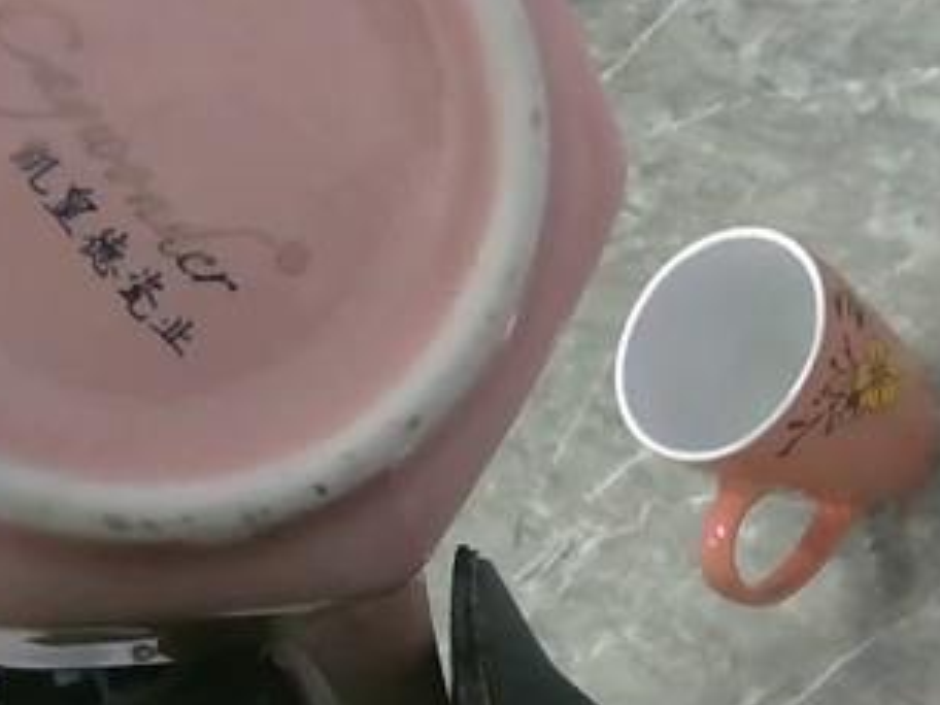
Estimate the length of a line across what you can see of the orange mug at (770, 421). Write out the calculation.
Real size ≈ 11.1 cm
Opposite edges: (652, 282), (855, 520)
Apparent size = sqrt((855 - 652)^2 + (520 - 282)^2) = 313 px
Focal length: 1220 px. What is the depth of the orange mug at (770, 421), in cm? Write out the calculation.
Depth = focal length * real size / apparent size = 1220 * 11.1 / 313 = 43.3 cm
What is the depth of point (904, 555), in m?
0.432
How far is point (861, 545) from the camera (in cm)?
44.7
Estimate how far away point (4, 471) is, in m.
0.076
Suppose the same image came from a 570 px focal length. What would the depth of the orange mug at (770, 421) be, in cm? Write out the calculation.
Depth = focal length * real size / apparent size = 570 * 11.1 / 313 = 20.2 cm
